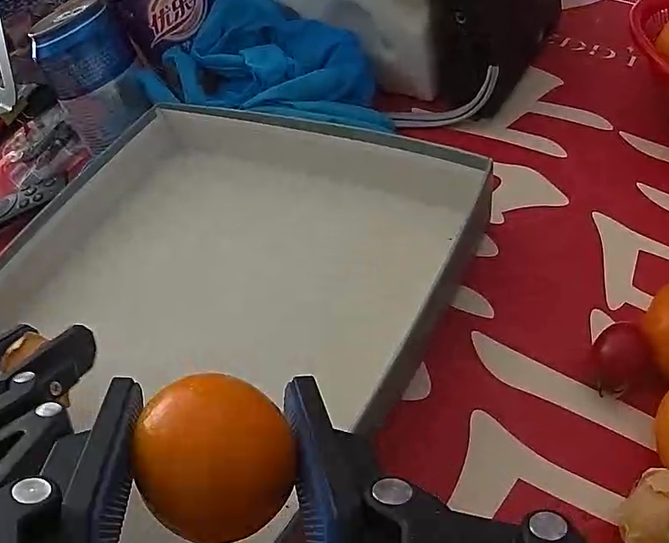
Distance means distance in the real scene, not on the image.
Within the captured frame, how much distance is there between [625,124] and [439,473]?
219 mm

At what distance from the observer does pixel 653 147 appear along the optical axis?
244 millimetres

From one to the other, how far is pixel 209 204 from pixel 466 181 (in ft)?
0.46

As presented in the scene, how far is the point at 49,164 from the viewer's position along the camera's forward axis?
1.136 feet

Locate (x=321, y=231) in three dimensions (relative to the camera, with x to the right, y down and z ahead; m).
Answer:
(-0.006, -0.019, 0.249)

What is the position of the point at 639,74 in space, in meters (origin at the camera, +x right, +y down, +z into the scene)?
(0.209, -0.123, 0.287)

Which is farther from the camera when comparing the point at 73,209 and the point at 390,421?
the point at 73,209

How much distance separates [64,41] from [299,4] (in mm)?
147

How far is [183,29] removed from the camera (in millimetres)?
306

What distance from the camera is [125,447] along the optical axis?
0.293 ft

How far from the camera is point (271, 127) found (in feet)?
0.87

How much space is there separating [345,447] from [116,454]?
0.136 feet

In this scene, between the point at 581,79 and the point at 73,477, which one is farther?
the point at 581,79

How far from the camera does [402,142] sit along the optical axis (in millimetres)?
229

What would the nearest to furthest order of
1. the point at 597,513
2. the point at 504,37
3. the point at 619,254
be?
the point at 597,513, the point at 619,254, the point at 504,37

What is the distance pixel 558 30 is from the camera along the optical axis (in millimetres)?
339

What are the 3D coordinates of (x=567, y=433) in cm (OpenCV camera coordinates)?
(8.4, 5.5, 16.5)

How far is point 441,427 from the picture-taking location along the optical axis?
178mm

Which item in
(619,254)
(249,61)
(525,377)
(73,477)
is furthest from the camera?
(249,61)

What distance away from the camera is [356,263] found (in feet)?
0.76

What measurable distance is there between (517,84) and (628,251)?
14.3cm

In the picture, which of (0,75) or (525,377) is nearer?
(525,377)

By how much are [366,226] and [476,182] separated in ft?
0.19
